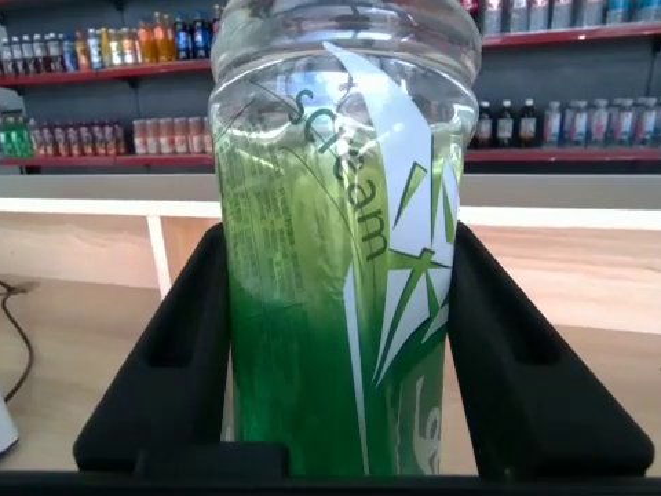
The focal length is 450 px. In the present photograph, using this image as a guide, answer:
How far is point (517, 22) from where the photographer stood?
1.64 meters

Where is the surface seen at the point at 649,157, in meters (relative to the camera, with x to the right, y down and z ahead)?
(1.110, -0.315, 1.637)

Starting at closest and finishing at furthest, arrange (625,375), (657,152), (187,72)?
(625,375)
(657,152)
(187,72)

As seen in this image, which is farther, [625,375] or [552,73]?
[552,73]

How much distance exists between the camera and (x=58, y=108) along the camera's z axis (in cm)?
236.9

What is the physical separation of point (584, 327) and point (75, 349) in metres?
0.59

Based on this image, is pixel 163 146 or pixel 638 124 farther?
pixel 163 146

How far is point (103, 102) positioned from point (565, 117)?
215.5cm

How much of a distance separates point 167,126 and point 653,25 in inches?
75.93

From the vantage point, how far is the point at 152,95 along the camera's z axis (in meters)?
2.24

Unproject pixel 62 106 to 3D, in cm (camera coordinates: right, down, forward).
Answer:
(-144.8, -76.4, 236.2)

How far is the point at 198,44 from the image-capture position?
1.97 m

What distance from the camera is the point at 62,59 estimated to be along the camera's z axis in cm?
209.8

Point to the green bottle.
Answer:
(340, 263)

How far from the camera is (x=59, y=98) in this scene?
234.5 cm

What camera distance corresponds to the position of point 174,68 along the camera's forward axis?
1980 millimetres

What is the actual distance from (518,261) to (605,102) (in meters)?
1.51

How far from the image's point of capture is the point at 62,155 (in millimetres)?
2207
